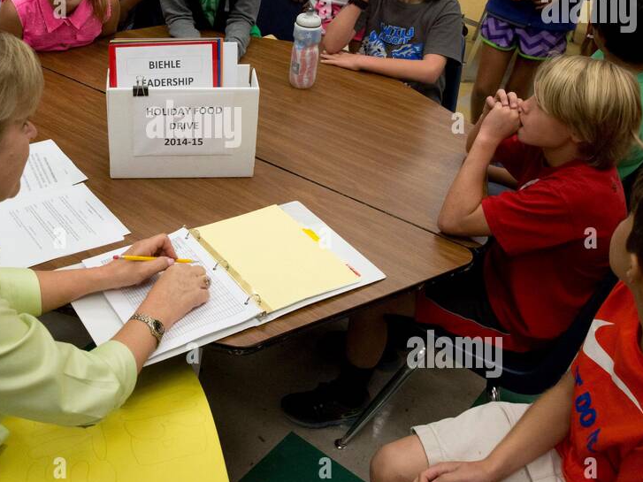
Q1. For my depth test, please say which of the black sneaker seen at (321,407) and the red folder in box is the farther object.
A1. the black sneaker

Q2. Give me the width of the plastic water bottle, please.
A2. 0.07 m

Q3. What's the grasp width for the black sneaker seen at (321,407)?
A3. 0.10 m

